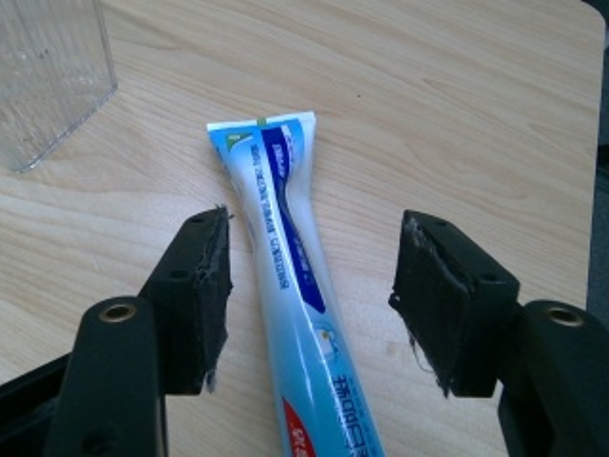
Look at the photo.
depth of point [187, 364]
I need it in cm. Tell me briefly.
Seen from the camera, point [187, 364] lies at a depth of 7.6 cm.

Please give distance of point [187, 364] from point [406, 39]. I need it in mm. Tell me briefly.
The distance of point [187, 364] from point [406, 39] is about 298 mm.

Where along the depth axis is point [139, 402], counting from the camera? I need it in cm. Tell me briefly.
The camera is separated from point [139, 402] by 5.1 cm.

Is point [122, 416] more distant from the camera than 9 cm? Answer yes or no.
no

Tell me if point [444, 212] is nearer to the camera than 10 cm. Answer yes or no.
no

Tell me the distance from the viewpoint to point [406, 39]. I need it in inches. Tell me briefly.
From where the picture was taken, point [406, 39] is about 12.0 in away.

